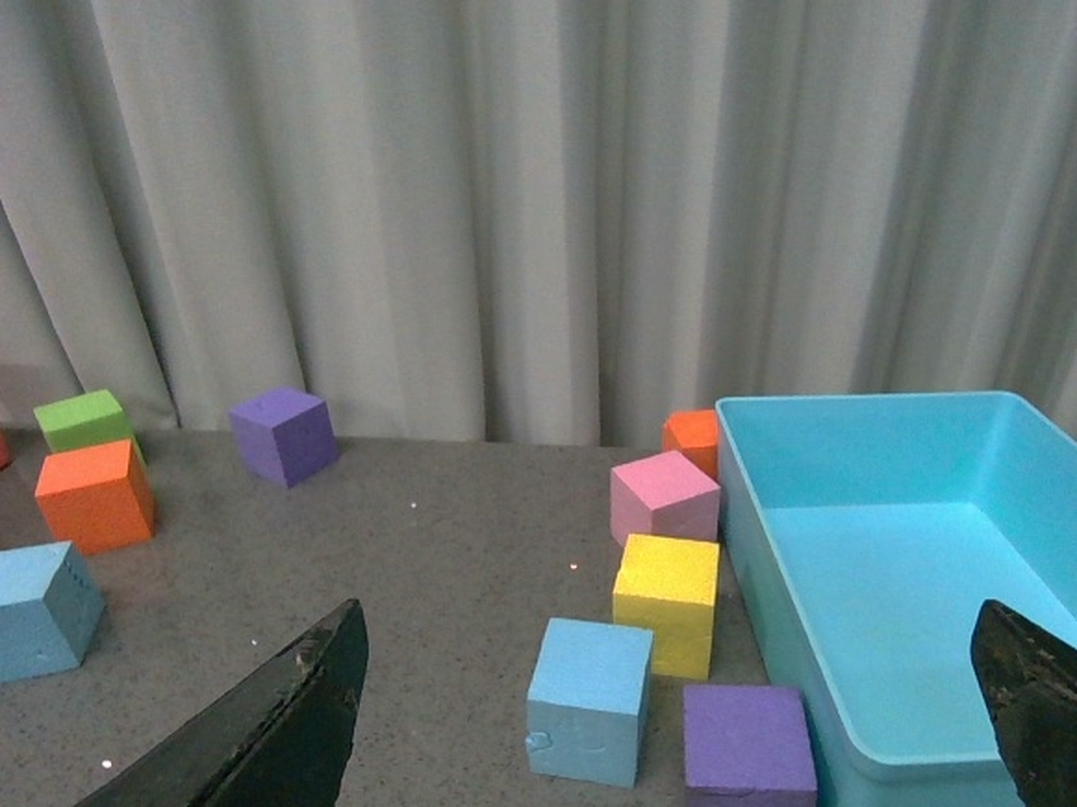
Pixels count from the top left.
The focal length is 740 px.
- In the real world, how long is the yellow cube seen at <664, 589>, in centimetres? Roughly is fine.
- approx. 8 centimetres
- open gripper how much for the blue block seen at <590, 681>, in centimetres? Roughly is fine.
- approx. 6 centimetres
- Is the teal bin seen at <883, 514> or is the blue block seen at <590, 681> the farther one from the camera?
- the teal bin
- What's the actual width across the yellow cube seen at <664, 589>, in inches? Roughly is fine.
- approx. 2 inches
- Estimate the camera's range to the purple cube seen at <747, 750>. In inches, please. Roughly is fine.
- approx. 14 inches
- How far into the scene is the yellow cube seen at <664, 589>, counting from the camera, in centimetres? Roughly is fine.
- approx. 44 centimetres
